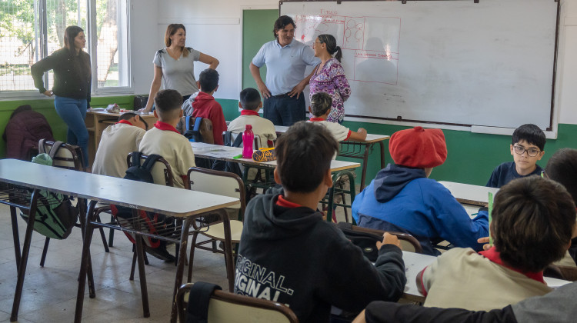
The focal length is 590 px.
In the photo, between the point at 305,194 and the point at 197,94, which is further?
the point at 197,94

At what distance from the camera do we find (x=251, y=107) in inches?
179

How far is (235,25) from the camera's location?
714 cm

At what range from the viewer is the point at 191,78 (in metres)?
6.32

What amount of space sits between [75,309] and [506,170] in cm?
248

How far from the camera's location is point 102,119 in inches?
263

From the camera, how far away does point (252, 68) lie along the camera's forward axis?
6.50 metres

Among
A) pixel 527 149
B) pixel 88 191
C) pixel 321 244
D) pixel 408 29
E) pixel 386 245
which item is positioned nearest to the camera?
pixel 321 244

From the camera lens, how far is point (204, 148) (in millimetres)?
4250

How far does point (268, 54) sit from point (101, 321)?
394 centimetres

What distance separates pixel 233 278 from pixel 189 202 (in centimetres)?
53

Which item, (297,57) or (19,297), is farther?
(297,57)

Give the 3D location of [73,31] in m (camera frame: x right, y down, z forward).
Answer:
(-2.25, -1.36, 6.13)

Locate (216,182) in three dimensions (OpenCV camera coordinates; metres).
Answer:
(-0.39, 0.12, 3.20)

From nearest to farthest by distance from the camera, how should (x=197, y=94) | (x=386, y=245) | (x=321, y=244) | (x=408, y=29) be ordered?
(x=321, y=244)
(x=386, y=245)
(x=197, y=94)
(x=408, y=29)

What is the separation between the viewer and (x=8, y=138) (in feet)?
20.5

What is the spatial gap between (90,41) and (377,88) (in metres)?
3.57

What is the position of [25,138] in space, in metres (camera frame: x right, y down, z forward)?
(-2.83, -0.24, 6.30)

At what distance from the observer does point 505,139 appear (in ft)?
18.2

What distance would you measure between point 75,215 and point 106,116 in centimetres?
374

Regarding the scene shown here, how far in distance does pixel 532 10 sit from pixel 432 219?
382 centimetres

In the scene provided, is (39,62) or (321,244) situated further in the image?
(39,62)

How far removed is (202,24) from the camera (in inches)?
293
